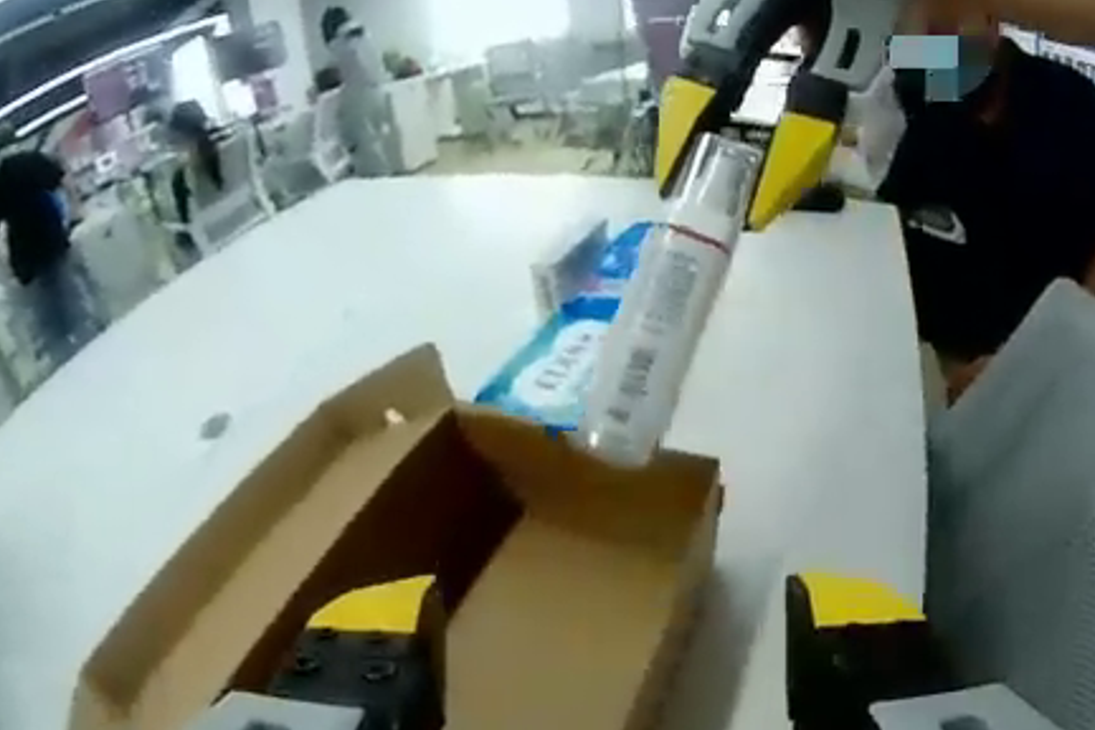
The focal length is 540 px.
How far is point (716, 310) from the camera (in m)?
0.516
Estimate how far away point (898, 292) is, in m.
0.521
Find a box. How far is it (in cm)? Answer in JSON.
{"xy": [574, 563], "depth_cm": 29.7}
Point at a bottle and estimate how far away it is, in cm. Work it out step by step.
Position in the image: (645, 356)
Edge pixels: (628, 284), (709, 314)
Size in the image = √((709 − 628)² + (314 − 284)²) = 86 px
True size ≈ 2.8 cm
Depth = focal length × true size ÷ size in the image = 540 × 2.8 ÷ 86 = 17.6 cm
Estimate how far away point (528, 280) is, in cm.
59.7
